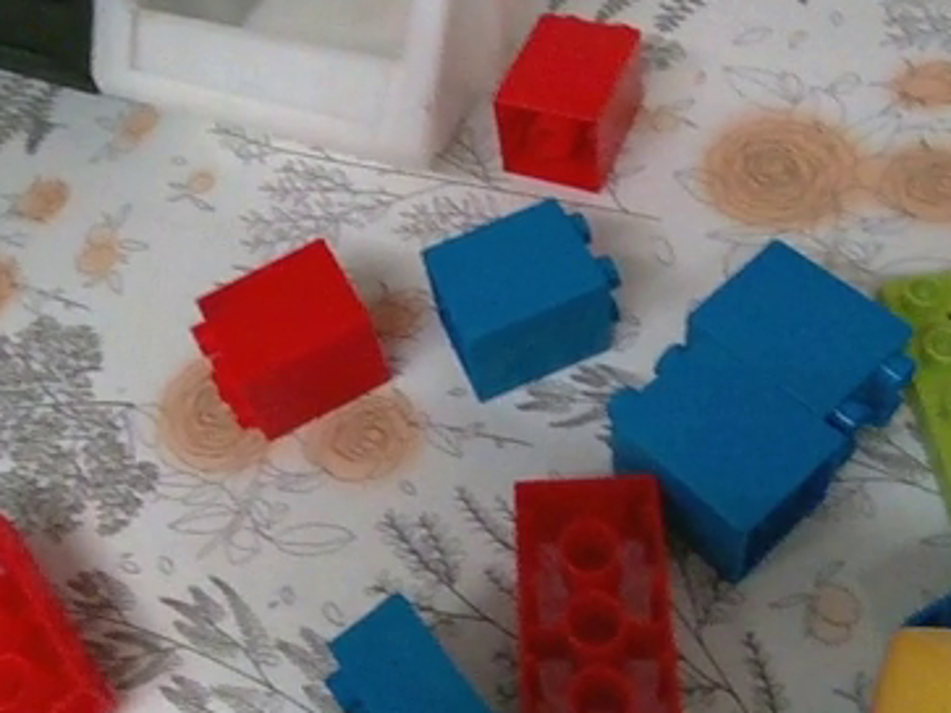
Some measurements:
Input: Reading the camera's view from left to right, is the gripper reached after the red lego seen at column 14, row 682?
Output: Yes.
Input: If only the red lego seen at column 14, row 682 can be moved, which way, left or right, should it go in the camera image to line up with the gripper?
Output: Right.
